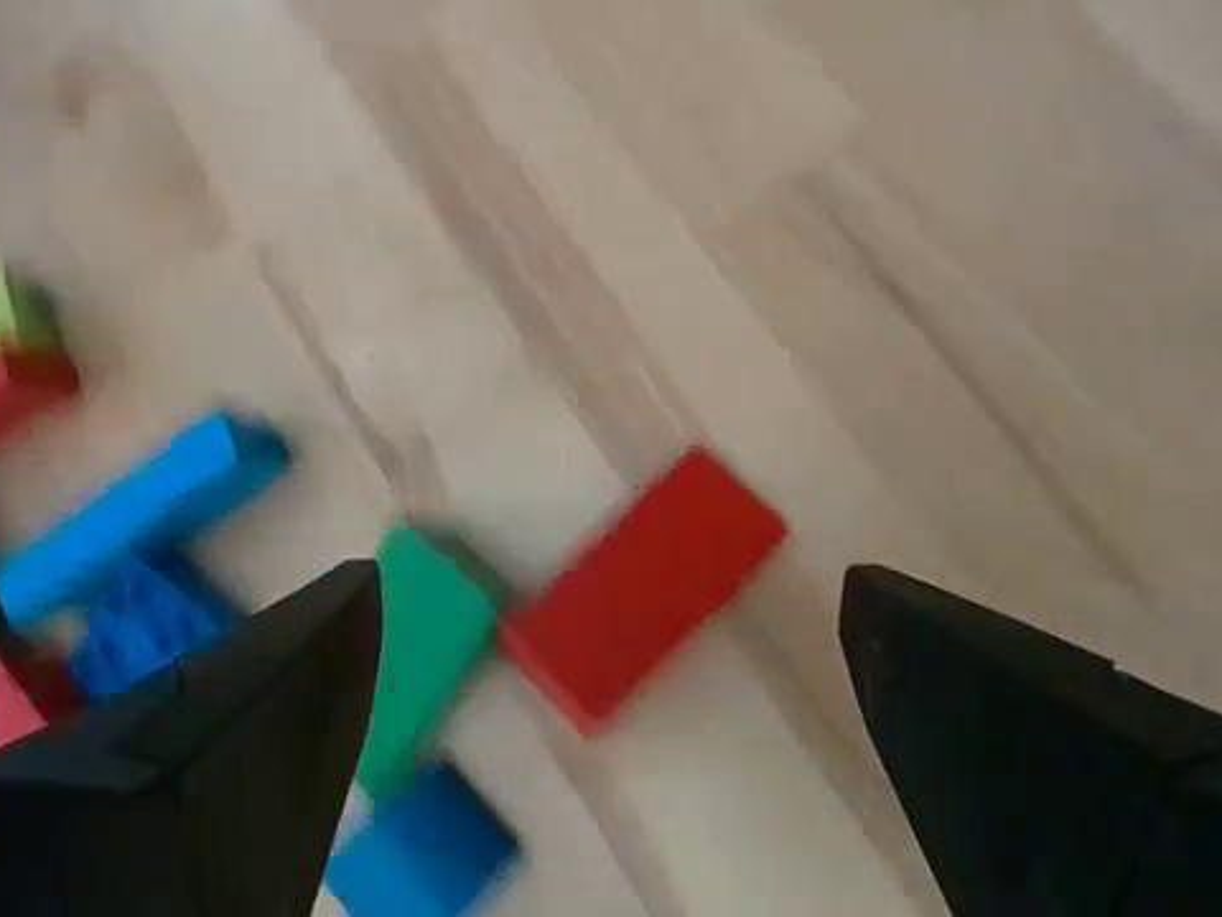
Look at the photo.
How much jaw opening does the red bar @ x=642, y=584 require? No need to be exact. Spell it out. one inch
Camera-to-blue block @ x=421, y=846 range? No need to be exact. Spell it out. seven inches
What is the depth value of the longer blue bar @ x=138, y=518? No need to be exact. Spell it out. eight inches
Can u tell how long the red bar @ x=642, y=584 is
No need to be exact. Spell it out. two inches
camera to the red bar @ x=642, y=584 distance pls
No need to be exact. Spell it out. seven inches
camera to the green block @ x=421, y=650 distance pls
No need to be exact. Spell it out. seven inches
